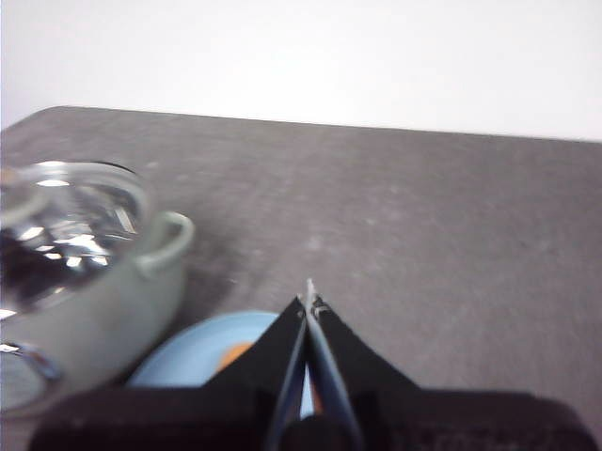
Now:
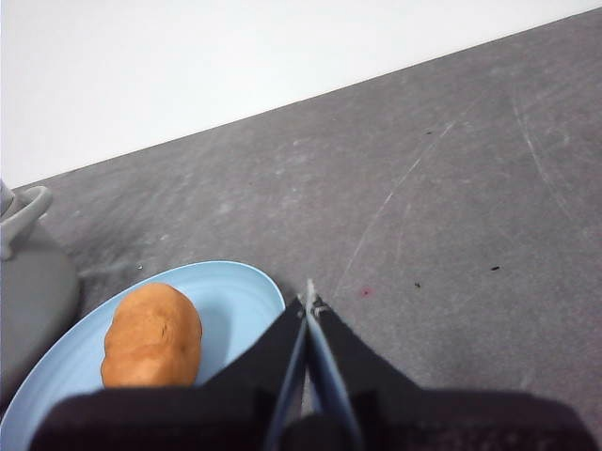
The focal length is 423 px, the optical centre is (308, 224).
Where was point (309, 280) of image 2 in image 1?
hidden
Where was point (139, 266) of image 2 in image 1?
[232, 279]
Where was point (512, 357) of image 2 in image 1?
out of view
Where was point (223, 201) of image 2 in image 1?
[314, 233]
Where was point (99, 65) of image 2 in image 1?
[235, 33]
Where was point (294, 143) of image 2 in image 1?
[392, 189]
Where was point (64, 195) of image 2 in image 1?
[171, 148]
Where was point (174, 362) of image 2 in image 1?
hidden
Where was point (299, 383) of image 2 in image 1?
on the gripper
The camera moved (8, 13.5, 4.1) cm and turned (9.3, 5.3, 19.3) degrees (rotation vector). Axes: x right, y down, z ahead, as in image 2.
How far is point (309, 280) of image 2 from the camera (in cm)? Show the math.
In image 1: hidden, so can't triangulate
Depth ≈ 34.2 cm
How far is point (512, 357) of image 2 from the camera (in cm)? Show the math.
In image 1: out of view, so can't triangulate
Depth ≈ 23.3 cm
